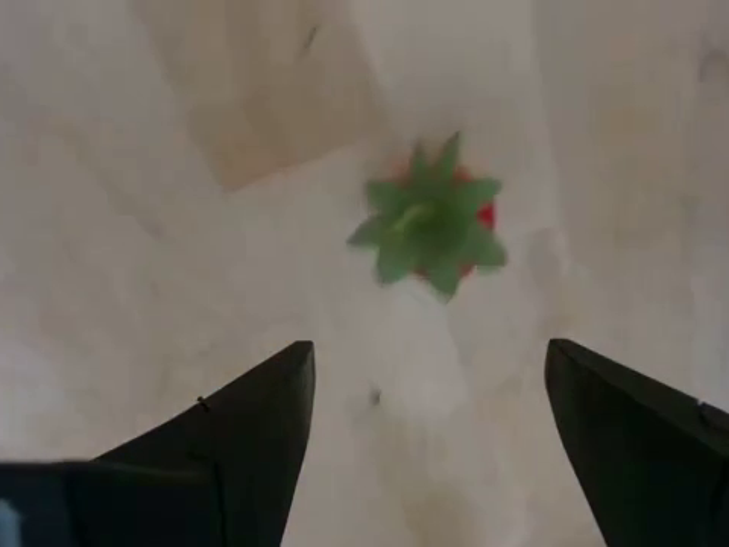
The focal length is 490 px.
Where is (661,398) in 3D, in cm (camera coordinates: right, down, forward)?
(4.5, 1.9, 7.3)

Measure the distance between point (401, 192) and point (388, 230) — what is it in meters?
0.013

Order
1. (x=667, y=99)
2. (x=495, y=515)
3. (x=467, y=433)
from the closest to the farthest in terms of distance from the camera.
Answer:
(x=667, y=99) → (x=467, y=433) → (x=495, y=515)

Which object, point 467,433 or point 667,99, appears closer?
point 667,99

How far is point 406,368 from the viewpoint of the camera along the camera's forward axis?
183mm

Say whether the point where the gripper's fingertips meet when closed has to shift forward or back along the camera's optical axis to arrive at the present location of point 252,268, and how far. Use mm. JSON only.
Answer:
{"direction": "forward", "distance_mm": 43}

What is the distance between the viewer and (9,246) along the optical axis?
0.447ft

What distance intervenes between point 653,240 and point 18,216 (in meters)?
0.200

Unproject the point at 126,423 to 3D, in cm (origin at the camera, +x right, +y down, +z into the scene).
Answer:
(-8.3, 5.2, 17.3)

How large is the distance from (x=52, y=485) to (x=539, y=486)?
0.801ft

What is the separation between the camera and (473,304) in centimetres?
17.4

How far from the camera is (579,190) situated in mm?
158

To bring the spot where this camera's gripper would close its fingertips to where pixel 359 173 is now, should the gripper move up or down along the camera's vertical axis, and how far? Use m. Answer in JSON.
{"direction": "up", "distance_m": 0.048}

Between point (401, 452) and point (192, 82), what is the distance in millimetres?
159

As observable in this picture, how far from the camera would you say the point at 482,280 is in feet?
0.555

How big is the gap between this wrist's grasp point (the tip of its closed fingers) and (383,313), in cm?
6.1

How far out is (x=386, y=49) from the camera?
0.417ft

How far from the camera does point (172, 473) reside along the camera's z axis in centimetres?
5.1

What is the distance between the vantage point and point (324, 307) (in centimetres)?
16.3

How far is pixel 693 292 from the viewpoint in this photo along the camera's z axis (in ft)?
0.622

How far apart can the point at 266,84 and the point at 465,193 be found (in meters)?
0.066

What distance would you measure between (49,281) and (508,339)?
0.500 feet

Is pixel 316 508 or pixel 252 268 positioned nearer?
pixel 252 268

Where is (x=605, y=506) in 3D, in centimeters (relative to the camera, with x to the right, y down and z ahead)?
(4.1, 3.9, 8.1)

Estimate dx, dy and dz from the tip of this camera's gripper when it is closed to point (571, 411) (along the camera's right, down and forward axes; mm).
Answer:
(25, 7, -18)

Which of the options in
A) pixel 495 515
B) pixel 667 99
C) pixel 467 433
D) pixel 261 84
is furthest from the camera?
pixel 495 515
